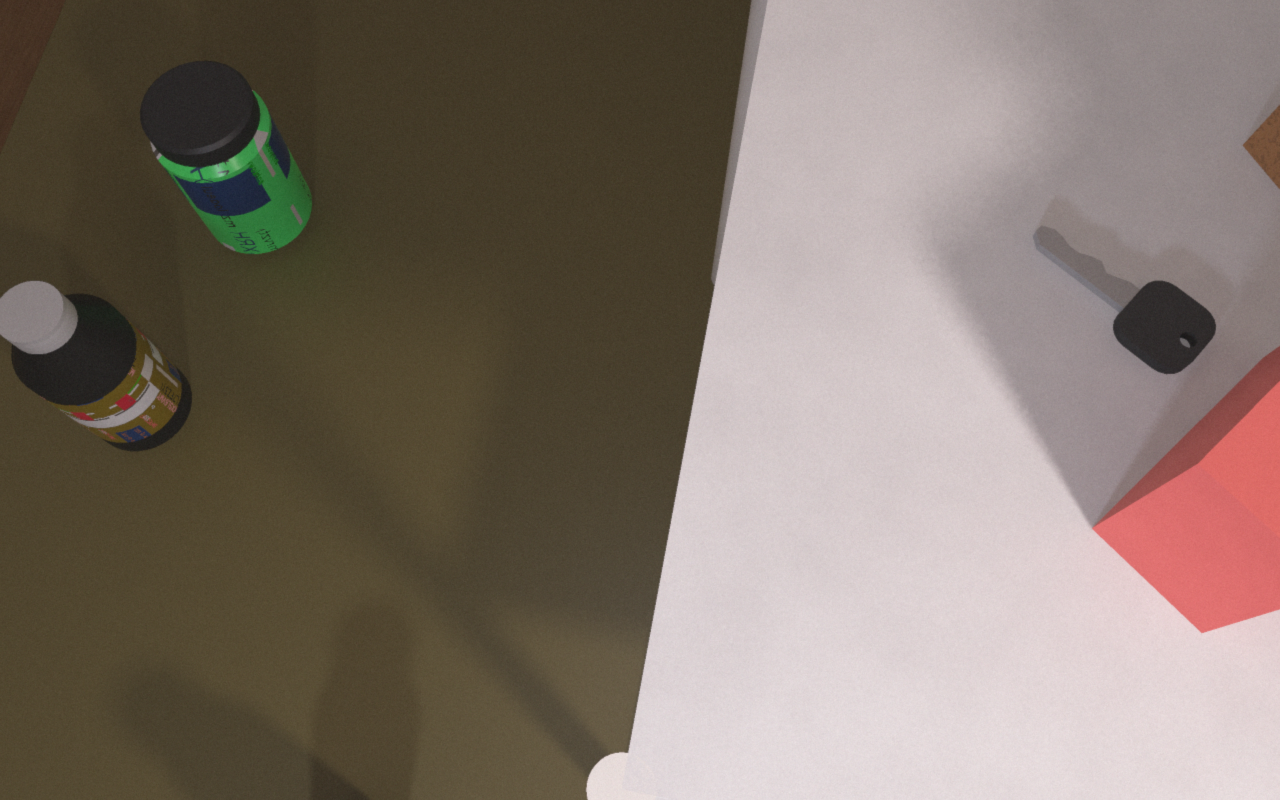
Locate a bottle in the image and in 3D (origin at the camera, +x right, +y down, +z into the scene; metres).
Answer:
(94,366), at (-0.252, -0.015, 0.500)

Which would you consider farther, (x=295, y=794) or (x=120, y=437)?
(x=120, y=437)

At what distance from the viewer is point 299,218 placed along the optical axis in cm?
61.1

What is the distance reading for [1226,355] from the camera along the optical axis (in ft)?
0.845

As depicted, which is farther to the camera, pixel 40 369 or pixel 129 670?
pixel 129 670

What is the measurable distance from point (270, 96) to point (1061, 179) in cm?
52.3

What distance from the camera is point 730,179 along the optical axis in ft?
1.679

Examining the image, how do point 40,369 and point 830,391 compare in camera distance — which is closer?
point 830,391

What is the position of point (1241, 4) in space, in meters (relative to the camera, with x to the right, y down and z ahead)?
(0.163, -0.107, 0.294)

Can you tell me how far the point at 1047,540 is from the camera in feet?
0.792

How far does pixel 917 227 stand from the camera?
0.883 ft

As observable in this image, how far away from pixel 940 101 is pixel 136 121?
0.538 meters

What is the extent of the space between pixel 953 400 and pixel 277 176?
43.1cm

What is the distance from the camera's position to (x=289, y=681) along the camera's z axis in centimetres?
53.7

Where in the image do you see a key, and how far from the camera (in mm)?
[1139, 310], 257 mm

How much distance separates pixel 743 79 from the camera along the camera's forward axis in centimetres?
44.3

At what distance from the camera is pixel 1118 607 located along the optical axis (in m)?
0.236

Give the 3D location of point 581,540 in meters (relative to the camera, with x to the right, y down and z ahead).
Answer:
(-0.030, 0.073, 0.563)

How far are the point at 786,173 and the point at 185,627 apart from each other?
41.7 centimetres
